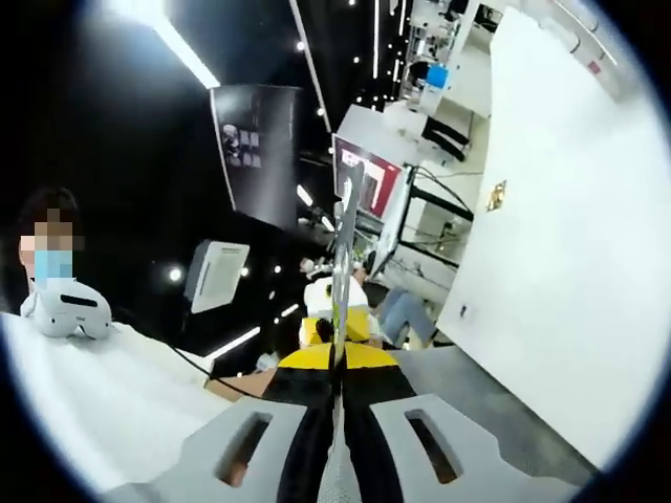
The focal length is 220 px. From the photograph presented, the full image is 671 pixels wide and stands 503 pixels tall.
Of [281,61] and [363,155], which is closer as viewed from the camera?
[363,155]

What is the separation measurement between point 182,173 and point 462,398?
2560 mm

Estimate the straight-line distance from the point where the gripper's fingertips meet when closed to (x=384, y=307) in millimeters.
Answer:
1645

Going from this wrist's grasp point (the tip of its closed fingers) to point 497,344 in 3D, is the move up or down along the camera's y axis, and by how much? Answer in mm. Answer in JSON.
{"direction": "down", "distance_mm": 71}

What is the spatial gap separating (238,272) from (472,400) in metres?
3.16

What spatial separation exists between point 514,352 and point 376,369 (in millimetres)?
220

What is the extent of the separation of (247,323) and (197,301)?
2.28m

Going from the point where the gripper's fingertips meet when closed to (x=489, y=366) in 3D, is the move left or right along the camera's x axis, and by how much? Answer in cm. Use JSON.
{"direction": "right", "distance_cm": 18.5}

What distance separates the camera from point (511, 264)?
255 mm

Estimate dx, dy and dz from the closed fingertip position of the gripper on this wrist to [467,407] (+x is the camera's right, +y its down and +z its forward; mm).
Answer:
(158, 153, 69)

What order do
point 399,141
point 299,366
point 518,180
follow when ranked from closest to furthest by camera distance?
point 299,366 → point 518,180 → point 399,141

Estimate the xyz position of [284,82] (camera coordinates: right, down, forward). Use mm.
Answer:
(-761, -2384, 2474)

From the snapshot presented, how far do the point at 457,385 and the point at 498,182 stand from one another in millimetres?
395

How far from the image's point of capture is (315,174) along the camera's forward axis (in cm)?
515.2

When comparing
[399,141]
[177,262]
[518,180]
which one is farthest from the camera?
[399,141]

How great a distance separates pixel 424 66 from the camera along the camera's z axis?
3.24m

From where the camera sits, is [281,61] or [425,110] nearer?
[281,61]

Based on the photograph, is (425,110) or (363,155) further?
(425,110)

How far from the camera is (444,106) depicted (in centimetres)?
286.5

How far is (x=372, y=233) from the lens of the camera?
5.165 ft

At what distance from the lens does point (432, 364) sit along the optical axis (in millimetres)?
290

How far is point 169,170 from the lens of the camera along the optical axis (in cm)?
161.4

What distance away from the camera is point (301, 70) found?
258.7 cm

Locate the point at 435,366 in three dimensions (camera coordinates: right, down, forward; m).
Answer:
(0.152, 0.184, 0.284)

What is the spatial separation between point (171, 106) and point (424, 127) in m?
3.39

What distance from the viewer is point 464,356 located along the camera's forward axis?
28.8 cm

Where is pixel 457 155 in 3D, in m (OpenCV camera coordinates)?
(1.907, -1.468, 2.941)
